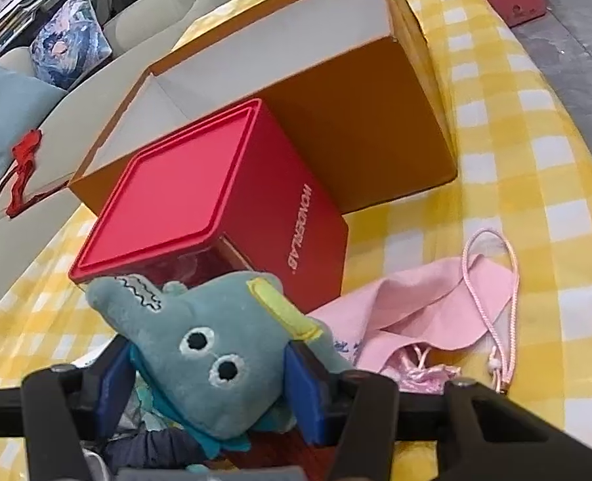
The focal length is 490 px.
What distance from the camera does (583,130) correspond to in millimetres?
786

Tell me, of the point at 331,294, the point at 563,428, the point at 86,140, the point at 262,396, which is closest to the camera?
the point at 262,396

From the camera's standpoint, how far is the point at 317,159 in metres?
0.319

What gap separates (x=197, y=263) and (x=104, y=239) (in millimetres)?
75

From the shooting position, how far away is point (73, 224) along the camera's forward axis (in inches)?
24.39

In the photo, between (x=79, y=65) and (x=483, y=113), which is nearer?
(x=483, y=113)

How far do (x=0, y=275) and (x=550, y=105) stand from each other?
73.5cm

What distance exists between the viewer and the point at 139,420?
0.869ft

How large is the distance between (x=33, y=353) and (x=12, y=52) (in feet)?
4.967

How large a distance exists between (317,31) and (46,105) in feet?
3.680

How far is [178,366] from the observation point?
13.1 centimetres

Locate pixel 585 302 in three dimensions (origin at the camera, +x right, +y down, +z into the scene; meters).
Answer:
(0.148, 0.031, 0.215)

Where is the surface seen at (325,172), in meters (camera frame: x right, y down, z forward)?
(0.020, -0.045, 0.327)

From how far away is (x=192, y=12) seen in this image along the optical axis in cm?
128.4

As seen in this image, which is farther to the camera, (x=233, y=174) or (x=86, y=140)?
(x=86, y=140)

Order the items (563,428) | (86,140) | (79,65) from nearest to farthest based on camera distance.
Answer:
(563,428), (86,140), (79,65)

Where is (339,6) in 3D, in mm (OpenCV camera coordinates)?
(48, -222, 433)

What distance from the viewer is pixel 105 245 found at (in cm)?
26.7

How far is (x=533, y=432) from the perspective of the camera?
3.15 inches

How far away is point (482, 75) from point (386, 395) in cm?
35.3

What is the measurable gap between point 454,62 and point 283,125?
207 mm

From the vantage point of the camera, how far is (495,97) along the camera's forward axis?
0.350 m

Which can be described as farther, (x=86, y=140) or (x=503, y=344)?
(x=86, y=140)
